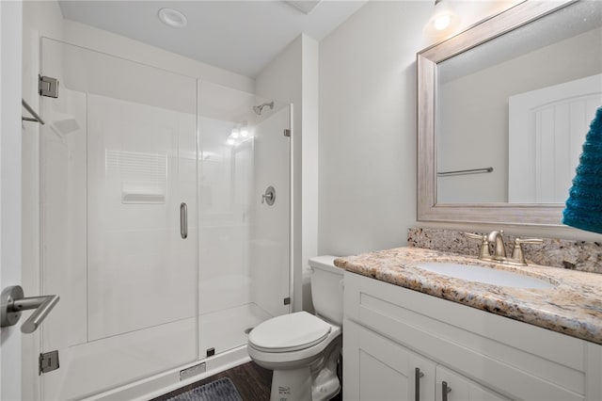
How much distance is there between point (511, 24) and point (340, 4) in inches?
41.4

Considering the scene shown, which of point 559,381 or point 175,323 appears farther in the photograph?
point 175,323

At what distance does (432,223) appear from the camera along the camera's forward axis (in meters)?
1.31

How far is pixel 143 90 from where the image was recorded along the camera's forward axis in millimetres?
1943

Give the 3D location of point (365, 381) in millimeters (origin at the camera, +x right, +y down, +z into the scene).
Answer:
(248, 696, 971)

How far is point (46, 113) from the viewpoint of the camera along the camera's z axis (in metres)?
1.35

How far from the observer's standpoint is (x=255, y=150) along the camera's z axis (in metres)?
2.17

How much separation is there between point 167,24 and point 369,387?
257cm

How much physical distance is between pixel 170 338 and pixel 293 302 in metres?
0.95

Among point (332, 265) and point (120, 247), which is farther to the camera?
point (120, 247)

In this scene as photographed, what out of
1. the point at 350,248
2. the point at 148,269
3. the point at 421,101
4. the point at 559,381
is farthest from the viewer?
the point at 148,269

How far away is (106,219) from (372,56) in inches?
88.0

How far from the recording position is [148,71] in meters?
1.82

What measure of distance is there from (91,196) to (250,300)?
1.45 m

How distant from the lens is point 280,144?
211 cm

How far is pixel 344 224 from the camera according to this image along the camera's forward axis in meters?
1.81

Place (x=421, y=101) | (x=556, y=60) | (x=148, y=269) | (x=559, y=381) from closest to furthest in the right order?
1. (x=559, y=381)
2. (x=556, y=60)
3. (x=421, y=101)
4. (x=148, y=269)

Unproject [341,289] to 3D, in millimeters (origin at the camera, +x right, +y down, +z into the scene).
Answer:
(224, 487, 1385)

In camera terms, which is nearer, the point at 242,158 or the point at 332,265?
the point at 332,265

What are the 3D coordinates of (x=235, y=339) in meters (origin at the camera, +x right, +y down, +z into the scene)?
(-0.49, 1.03, 1.88)

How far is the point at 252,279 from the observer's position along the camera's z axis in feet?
7.25

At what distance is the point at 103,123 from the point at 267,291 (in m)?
1.80

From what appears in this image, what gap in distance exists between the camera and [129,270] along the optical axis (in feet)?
6.59
